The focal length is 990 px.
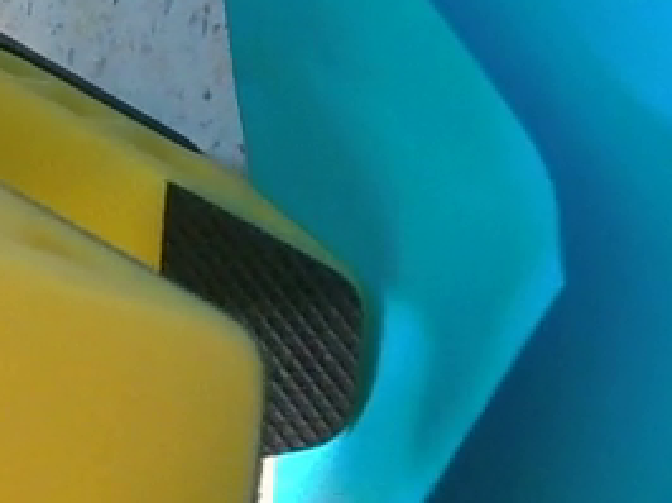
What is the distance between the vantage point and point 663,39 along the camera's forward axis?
8.1cm

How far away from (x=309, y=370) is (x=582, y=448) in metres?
0.03

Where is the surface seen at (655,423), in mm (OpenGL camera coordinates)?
(25, -13, -79)

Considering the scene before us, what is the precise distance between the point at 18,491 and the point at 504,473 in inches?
1.98

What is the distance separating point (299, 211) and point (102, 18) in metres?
0.07

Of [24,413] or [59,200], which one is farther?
[59,200]

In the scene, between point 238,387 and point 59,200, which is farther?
point 59,200

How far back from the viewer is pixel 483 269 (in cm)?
8.5

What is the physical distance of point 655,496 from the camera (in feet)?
0.26

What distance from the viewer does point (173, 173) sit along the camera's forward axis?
97 mm

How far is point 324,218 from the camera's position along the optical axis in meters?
0.10

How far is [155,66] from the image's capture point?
0.468 ft

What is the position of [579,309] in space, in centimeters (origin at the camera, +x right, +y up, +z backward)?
(2.0, -0.5, -8.4)

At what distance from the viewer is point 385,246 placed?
9.5 centimetres

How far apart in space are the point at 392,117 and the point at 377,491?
0.03 metres

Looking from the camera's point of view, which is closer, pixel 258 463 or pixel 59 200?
pixel 258 463

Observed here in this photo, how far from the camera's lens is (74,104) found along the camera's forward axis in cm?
10.6

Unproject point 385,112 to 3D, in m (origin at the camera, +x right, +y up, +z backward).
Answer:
(0.004, 0.013, -0.095)

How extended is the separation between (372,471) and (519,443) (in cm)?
1.3

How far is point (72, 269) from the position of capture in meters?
0.05
